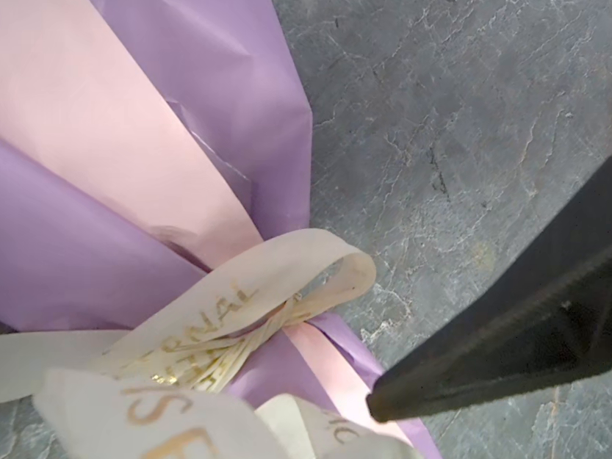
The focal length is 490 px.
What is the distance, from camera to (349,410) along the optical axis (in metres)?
0.185

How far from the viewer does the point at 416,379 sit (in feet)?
0.352

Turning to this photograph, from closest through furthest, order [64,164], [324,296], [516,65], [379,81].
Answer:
[64,164] < [324,296] < [379,81] < [516,65]

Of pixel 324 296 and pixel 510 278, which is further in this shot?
pixel 324 296

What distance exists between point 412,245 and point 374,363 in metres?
0.092

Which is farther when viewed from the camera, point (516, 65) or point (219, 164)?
point (516, 65)

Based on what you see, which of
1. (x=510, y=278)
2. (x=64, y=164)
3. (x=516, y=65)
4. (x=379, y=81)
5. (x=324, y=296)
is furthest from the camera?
(x=516, y=65)

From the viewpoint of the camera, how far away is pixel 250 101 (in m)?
0.198

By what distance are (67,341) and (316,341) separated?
8.5cm

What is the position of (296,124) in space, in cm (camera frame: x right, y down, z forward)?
(-0.2, -4.0, 20.5)

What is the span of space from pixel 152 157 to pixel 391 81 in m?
0.186

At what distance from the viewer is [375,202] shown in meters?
0.285

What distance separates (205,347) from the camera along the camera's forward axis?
0.185m

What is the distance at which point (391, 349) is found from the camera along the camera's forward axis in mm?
267

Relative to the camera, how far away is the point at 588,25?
436 millimetres

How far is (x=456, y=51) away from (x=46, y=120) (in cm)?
27.4

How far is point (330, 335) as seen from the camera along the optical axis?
20.3 cm

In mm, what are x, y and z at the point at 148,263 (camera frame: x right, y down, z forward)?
(-50, 10, 173)

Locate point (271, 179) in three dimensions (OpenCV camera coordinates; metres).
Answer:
(-0.012, -0.019, 0.209)

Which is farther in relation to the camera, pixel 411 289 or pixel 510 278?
pixel 411 289

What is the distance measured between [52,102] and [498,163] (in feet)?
0.899

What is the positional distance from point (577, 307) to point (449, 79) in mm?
246

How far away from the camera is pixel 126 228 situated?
17.1 centimetres
